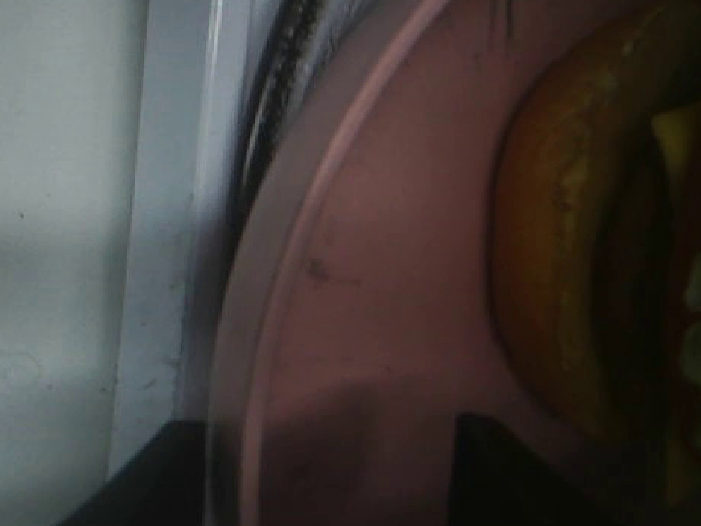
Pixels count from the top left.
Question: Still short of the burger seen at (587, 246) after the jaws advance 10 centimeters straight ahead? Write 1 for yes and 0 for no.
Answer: 0

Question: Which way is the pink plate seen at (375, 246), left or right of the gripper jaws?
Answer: For the pink plate seen at (375, 246), it's right.

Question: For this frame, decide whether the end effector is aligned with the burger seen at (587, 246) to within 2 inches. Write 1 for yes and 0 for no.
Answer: 0

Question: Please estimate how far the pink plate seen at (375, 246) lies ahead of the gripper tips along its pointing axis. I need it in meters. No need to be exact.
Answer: 0.05 meters ahead.

